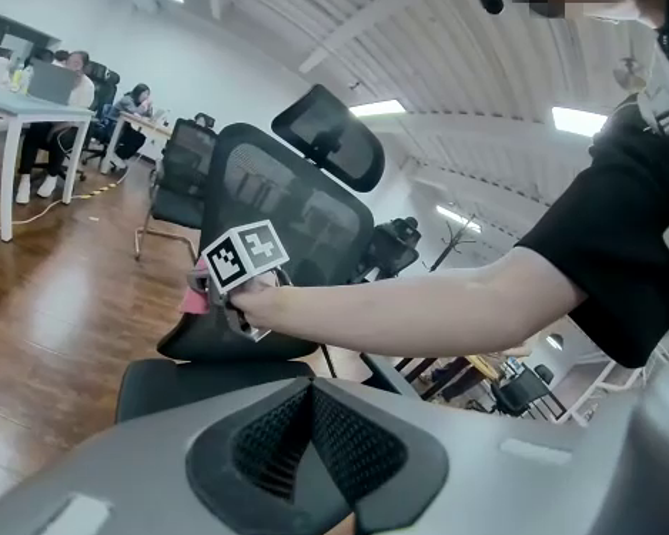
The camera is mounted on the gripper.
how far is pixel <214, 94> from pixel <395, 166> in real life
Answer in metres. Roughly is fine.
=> A straight line from pixel <395, 166> to pixel <214, 94> would be 3.70m long.
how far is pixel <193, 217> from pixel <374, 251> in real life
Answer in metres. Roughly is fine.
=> A straight line from pixel <374, 251> to pixel <193, 217> would be 1.53m long.
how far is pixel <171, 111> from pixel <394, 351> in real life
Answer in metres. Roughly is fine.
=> A straight line from pixel <394, 351> to pixel <171, 111> would be 4.12m long.
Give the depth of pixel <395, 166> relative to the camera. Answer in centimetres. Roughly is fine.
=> Measured from the camera, pixel <395, 166> is 445cm away.
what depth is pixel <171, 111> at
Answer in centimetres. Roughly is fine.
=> The camera sees pixel <171, 111> at a depth of 235cm.
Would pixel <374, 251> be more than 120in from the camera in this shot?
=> no
